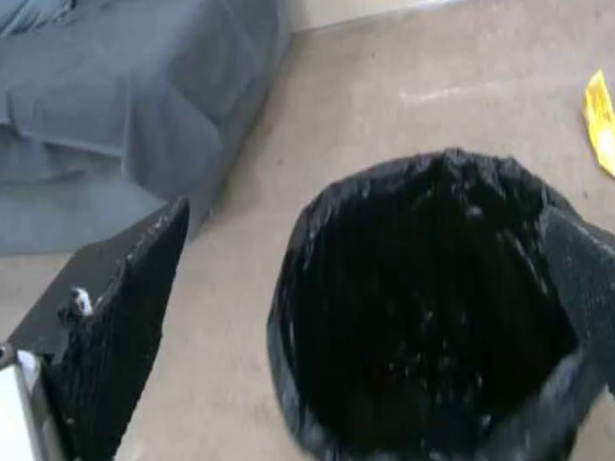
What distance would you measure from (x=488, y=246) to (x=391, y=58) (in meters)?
0.774

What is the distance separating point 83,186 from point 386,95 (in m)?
0.660

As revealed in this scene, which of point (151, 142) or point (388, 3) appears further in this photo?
point (388, 3)

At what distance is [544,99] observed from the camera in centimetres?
79.5

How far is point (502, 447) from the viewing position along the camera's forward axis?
22.9 centimetres

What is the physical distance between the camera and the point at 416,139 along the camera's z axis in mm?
842

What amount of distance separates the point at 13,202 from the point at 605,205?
112.6 cm

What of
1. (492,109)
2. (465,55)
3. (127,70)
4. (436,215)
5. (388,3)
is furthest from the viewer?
(388,3)

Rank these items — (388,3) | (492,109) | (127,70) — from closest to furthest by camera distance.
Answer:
(127,70), (492,109), (388,3)

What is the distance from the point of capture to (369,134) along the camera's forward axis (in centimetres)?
89.9

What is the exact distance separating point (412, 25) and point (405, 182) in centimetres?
86.7

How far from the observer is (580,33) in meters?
0.894

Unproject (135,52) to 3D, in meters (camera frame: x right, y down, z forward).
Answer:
(-0.300, -0.233, 0.743)

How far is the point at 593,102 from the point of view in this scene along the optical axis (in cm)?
70.0

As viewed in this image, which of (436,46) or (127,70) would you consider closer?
(127,70)

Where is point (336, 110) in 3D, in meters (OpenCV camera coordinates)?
(0.070, -0.211, 0.998)

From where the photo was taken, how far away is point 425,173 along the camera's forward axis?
391 millimetres

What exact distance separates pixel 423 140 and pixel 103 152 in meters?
0.595

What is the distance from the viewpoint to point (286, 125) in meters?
1.029

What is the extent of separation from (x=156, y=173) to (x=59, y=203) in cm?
29.8

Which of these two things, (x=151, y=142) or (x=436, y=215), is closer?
(x=436, y=215)

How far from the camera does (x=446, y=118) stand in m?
0.855

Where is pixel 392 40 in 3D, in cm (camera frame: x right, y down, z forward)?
(22.9, -38.5, 113.5)
